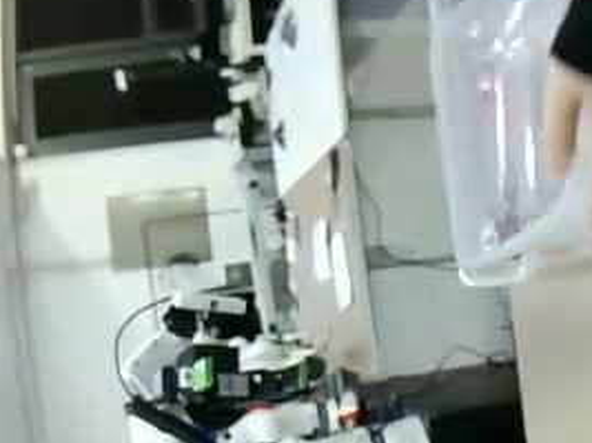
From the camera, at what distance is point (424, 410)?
1.967m

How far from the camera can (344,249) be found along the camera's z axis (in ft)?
7.034

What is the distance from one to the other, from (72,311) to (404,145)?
3.249 metres

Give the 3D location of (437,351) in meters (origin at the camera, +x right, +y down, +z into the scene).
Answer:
(0.495, 0.452, 2.767)

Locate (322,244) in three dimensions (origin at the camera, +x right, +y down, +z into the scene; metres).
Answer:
(0.078, 0.069, 2.410)

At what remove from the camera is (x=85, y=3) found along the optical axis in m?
5.362

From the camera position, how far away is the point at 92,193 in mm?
5423

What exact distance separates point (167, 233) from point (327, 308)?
3144 mm

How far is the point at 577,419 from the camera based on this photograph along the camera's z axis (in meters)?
0.924

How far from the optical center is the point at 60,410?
17.707 ft

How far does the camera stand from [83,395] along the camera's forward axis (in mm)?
5401

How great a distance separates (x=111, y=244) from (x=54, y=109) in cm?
101.9

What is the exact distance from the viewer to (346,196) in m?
2.111

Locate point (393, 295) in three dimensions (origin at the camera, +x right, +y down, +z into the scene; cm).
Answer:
(33.6, 25.5, 276.5)

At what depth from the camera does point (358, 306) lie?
2.113 metres
